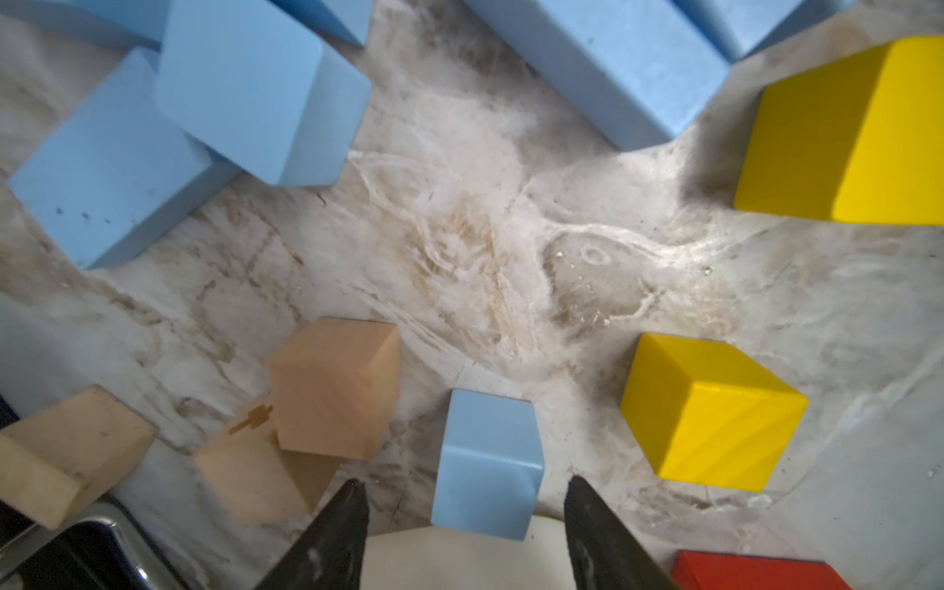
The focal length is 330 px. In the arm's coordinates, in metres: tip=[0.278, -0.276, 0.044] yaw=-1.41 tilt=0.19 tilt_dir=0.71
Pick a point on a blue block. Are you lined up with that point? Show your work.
Blue block: at (489, 476)
Spot straight below the gripper: (467, 491)
Offset right in the picture ~ 0.006 m
Offset up in the picture ~ 0.006 m
Picture right, in the arm's axes = (cos(yaw), sin(yaw)) = (cos(-1.41), sin(-1.41)) = (0.160, -0.987)
Picture up, in the arm's axes = (-sin(yaw), cos(yaw)) = (0.987, 0.160)
Move = offset right * picture right + offset up * picture up = 0.006 * (0.160, -0.987) + 0.006 * (0.987, 0.160) = (0.007, -0.005) m
New position = tip + move = (0.278, -0.276) + (0.007, -0.005) = (0.285, -0.281) m
Distance to move = sqrt(0.007**2 + (-0.005)**2) = 0.009 m
Lined up (within 0.02 m)? 0.009 < 0.02, so yes
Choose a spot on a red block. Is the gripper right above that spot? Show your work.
Red block: at (703, 570)
Spot straight below the gripper: (467, 491)
Offset right in the picture ~ 0.090 m
Offset up in the picture ~ -0.057 m
Picture right, in the arm's axes = (cos(yaw), sin(yaw)) = (cos(-1.41), sin(-1.41)) = (0.160, -0.987)
Picture up, in the arm's axes = (-sin(yaw), cos(yaw)) = (0.987, 0.160)
Move = offset right * picture right + offset up * picture up = 0.090 * (0.160, -0.987) + (-0.057) * (0.987, 0.160) = (-0.042, -0.098) m
New position = tip + move = (0.278, -0.276) + (-0.042, -0.098) = (0.236, -0.374) m
Distance to move = sqrt((-0.042)**2 + (-0.098)**2) = 0.107 m
Lined up (within 0.02 m)? 0.107 >= 0.02, so no
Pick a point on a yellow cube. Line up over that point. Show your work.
Yellow cube: at (713, 414)
Spot straight below the gripper: (467, 491)
Offset right in the picture ~ 0.062 m
Offset up in the picture ~ 0.026 m
Picture right, in the arm's axes = (cos(yaw), sin(yaw)) = (cos(-1.41), sin(-1.41)) = (0.160, -0.987)
Picture up, in the arm's axes = (-sin(yaw), cos(yaw)) = (0.987, 0.160)
Move = offset right * picture right + offset up * picture up = 0.062 * (0.160, -0.987) + 0.026 * (0.987, 0.160) = (0.036, -0.057) m
New position = tip + move = (0.278, -0.276) + (0.036, -0.057) = (0.314, -0.333) m
Distance to move = sqrt(0.036**2 + (-0.057)**2) = 0.067 m
Already lined up (within 0.02 m)? 0.067 >= 0.02, so no
